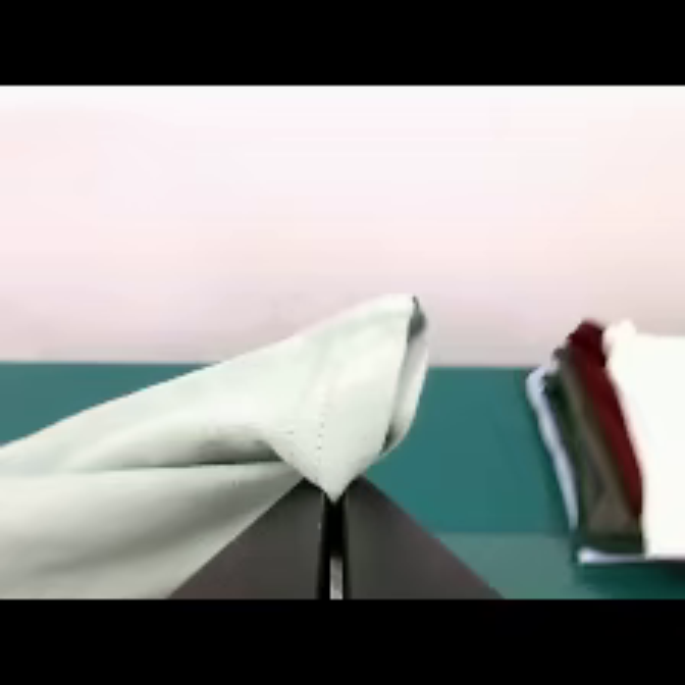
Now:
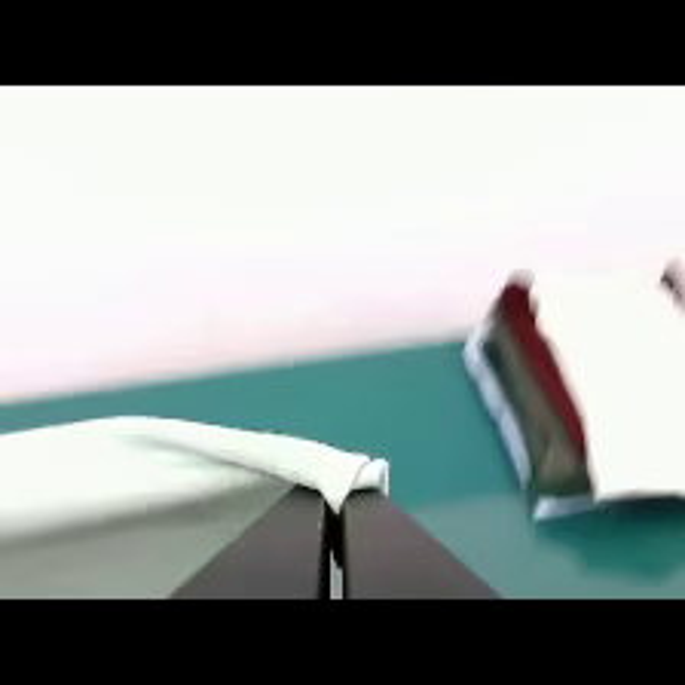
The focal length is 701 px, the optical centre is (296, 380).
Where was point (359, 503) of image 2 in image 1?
on the gripper
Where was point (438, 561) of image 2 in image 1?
on the gripper
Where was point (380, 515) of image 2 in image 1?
on the gripper
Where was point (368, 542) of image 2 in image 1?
on the gripper
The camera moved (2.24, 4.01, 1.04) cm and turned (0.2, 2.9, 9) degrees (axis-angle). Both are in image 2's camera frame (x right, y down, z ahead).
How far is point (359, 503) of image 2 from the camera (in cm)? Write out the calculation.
Same point in image 1: it moves with the camera, so can't triangulate
Depth ≈ 14.1 cm
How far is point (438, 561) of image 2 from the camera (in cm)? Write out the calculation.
Same point in image 1: it moves with the camera, so can't triangulate
Depth ≈ 11.4 cm
